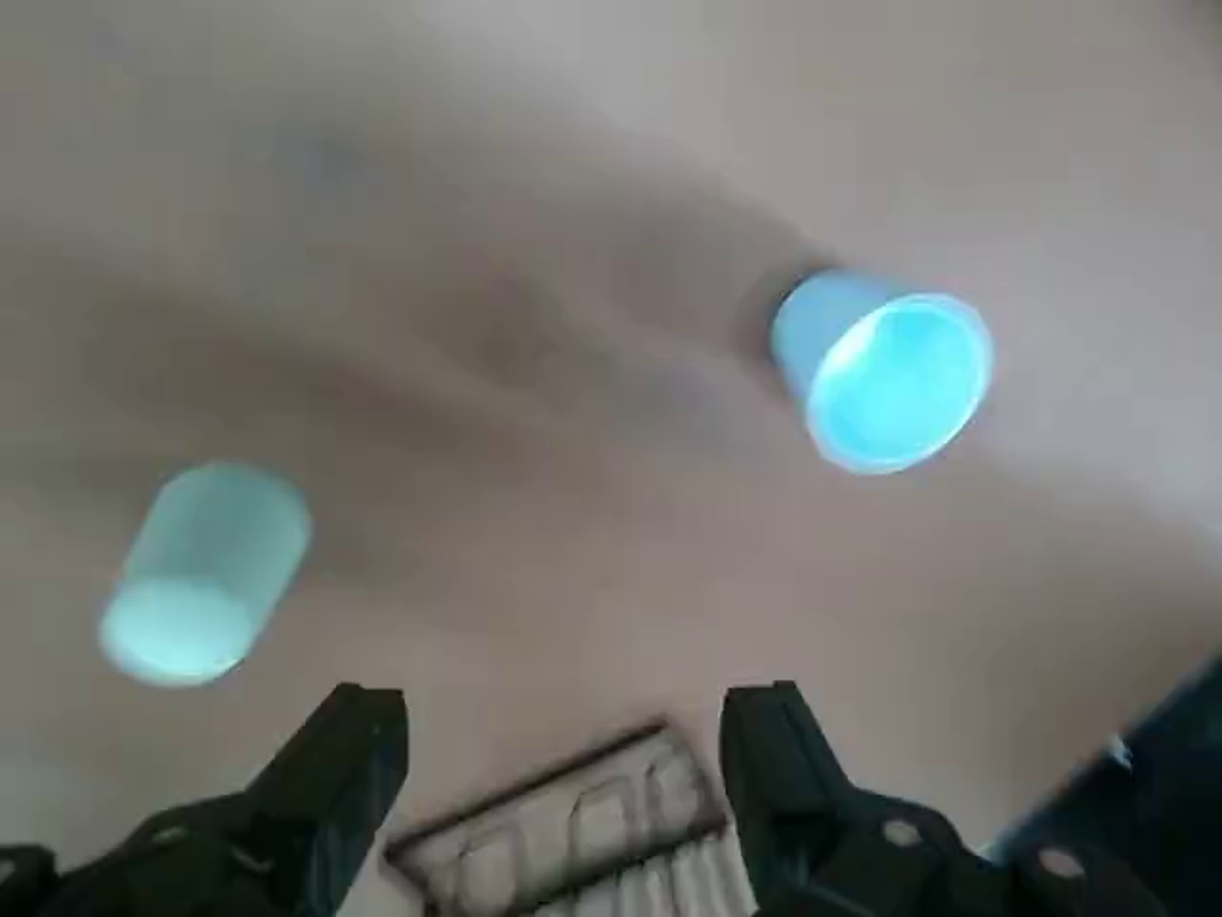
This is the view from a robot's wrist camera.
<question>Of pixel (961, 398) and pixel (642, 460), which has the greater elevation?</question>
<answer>Pixel (961, 398)</answer>
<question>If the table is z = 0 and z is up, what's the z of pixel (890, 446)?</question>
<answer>Around 0.071 meters</answer>
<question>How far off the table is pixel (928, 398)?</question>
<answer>Around 0.059 meters</answer>
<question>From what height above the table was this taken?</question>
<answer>Around 0.341 meters</answer>
